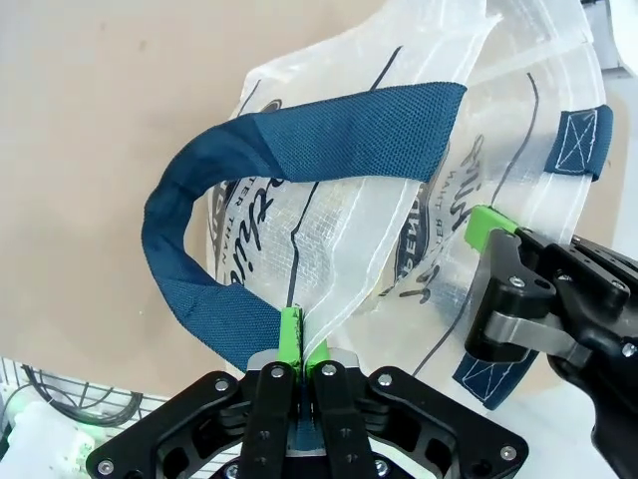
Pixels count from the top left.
camera range gap the surface at [203, 110] over the surface at [327, 402] ... 25 centimeters
the surface at [53, 383] depth (from camera) ... 51 centimeters
the surface at [540, 302] distance from viewpoint ... 9 centimeters
the surface at [115, 327] depth ... 37 centimeters
the surface at [63, 183] depth value ... 32 centimeters
the surface at [56, 415] distance to camera ... 52 centimeters
point-to-point distance the surface at [56, 415]–the surface at [63, 183] ... 49 centimeters
